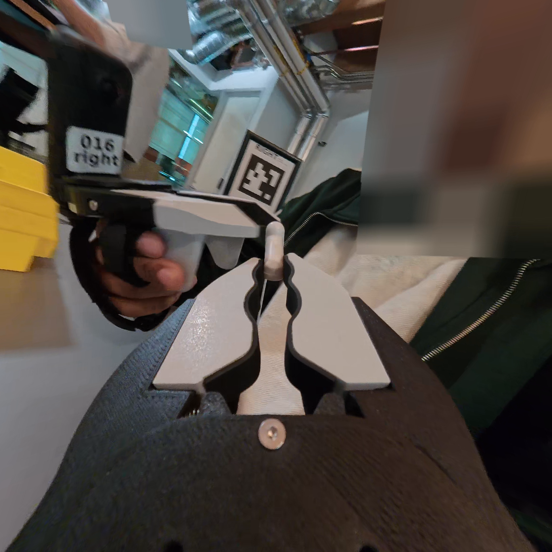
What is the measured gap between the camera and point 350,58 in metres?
2.77

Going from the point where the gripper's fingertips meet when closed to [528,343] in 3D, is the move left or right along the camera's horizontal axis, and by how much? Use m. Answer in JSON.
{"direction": "right", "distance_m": 0.220}

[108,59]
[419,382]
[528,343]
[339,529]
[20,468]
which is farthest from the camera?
[528,343]

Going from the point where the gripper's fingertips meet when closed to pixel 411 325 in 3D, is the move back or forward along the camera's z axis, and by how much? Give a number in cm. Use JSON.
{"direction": "forward", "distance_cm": 10.5}

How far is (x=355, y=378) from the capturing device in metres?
0.07

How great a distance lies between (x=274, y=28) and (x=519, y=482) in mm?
3050

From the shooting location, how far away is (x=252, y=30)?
7.208ft

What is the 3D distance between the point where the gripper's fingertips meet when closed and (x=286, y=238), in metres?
0.26

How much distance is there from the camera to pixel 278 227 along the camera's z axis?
0.14 metres

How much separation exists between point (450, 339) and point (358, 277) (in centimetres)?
12.1

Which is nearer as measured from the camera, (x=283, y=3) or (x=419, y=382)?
(x=419, y=382)

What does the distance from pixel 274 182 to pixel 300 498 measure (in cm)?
100.8

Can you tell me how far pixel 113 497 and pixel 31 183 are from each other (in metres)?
0.52

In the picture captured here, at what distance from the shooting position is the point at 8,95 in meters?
1.28

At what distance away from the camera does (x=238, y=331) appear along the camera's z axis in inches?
3.13

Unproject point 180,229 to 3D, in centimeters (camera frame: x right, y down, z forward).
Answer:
(-5.3, -2.6, 12.8)

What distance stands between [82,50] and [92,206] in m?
0.10

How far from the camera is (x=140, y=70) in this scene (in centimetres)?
93.4

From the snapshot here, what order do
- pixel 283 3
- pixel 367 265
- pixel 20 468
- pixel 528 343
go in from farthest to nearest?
pixel 283 3
pixel 367 265
pixel 528 343
pixel 20 468

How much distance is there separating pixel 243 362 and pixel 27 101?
88.36 inches

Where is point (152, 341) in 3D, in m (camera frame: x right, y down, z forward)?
(-0.041, 0.022, 0.076)

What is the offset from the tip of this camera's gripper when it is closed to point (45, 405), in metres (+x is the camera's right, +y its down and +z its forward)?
(-0.161, 0.100, 0.019)

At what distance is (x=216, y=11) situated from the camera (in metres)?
2.19

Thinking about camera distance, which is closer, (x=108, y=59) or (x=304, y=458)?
(x=304, y=458)

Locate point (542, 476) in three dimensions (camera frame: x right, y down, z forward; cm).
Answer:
(21.1, 16.0, 18.4)

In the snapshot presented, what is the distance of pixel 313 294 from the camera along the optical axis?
96 mm

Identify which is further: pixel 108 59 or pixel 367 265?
pixel 367 265
